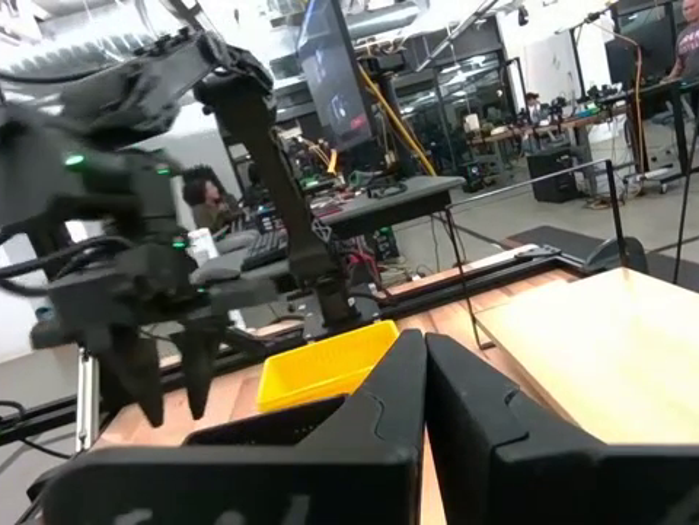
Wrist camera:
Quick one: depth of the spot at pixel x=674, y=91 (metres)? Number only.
3.49
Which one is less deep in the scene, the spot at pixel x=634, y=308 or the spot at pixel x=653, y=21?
spot at pixel x=634, y=308
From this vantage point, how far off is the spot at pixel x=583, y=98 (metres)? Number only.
3.83
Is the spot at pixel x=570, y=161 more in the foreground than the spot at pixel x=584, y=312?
no
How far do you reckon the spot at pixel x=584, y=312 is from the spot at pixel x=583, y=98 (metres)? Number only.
4.00
